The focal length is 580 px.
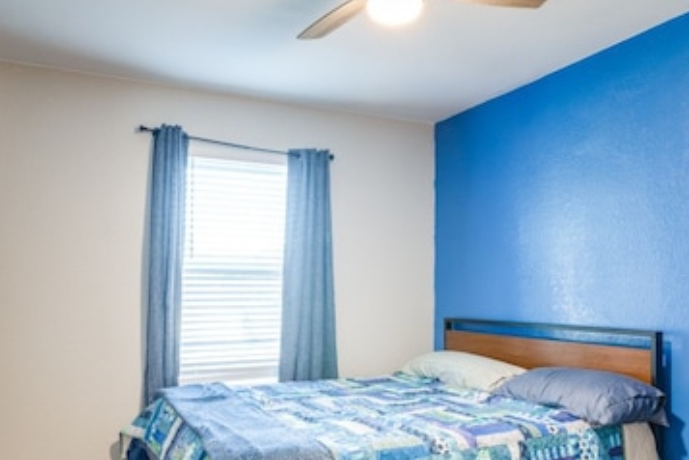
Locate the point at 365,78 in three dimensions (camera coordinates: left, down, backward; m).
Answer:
(-0.12, -0.90, -3.62)

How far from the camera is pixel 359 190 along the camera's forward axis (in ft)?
14.0

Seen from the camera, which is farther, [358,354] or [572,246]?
[358,354]

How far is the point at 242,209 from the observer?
3.83 m

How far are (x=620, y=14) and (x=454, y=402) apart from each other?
2.01 m

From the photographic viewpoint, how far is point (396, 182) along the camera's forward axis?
4.44m

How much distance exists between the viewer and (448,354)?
147 inches

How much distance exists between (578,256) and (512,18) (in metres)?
1.34

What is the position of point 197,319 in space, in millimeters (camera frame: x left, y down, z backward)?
(941, 577, -3618)

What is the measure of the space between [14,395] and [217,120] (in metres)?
2.06

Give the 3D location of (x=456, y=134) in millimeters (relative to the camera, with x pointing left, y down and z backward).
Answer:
(-805, -682, -4415)

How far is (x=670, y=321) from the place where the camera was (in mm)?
2875

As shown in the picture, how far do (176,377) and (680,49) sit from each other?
3.16 metres

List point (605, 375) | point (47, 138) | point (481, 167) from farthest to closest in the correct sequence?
point (481, 167), point (47, 138), point (605, 375)

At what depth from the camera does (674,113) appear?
9.76ft

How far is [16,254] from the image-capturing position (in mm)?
3178

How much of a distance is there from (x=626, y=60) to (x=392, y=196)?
174 cm

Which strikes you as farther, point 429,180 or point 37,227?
point 429,180

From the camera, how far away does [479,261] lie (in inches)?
160

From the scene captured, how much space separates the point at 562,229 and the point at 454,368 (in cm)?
102

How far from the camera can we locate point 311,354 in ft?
12.6

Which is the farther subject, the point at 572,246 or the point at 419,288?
the point at 419,288

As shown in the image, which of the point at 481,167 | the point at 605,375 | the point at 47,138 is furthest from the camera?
the point at 481,167
